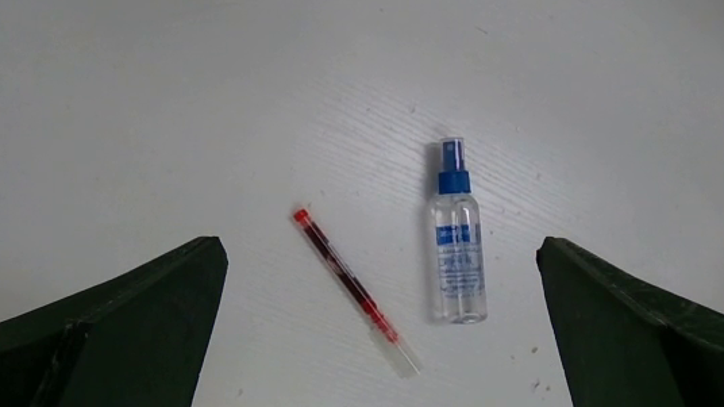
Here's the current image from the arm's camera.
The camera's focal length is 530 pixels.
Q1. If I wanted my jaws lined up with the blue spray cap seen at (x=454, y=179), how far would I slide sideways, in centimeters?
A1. 4.3 centimetres right.

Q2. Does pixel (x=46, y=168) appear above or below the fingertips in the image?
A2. Above.

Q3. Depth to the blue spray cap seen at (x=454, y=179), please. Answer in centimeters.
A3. 37.2 centimetres.

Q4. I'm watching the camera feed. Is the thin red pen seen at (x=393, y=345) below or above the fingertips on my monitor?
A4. Below.

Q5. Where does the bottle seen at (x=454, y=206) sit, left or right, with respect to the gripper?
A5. Right.

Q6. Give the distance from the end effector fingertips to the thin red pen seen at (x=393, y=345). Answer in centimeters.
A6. 24.2 centimetres.

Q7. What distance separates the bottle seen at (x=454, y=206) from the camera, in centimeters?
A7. 37.1 centimetres.

